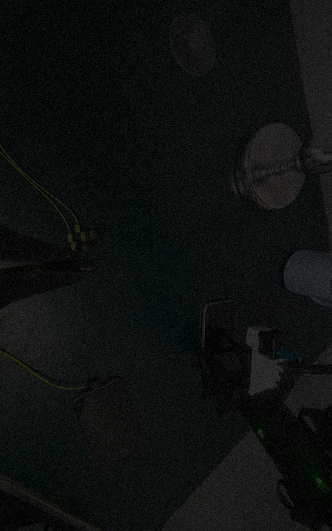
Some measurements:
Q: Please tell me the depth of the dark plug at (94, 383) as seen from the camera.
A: 10.9 inches
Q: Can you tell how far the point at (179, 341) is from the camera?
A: 13.1 inches
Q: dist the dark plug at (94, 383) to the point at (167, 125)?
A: 15.3 inches
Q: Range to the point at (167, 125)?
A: 10.4 inches
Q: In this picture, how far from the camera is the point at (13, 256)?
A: 2.4 inches
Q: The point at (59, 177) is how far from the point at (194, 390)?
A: 16.3 inches
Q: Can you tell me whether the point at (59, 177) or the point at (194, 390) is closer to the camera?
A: the point at (59, 177)
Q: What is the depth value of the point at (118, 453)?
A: 12.4 inches
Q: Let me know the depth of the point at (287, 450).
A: 8.3 inches
